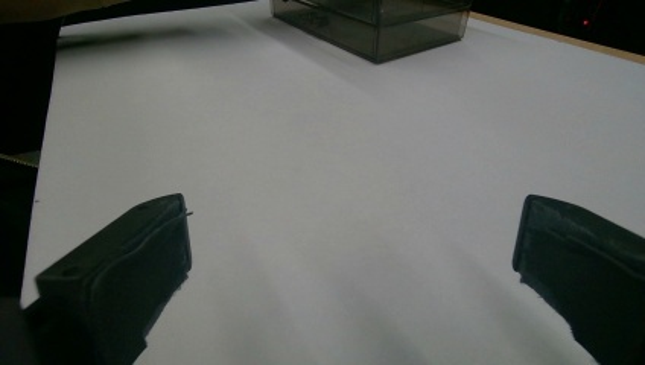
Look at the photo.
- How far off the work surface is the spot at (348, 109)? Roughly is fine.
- approx. 0 cm
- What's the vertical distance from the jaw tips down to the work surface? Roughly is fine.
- approx. 5 cm
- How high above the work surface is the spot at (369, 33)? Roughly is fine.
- approx. 3 cm
